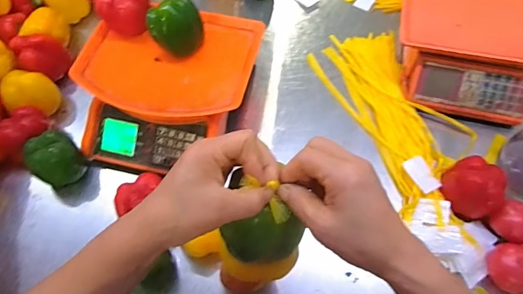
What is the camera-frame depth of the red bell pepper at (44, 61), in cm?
75.0
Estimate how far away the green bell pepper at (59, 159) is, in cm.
64.3
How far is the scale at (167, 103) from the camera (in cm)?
68.1
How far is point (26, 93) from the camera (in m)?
0.673
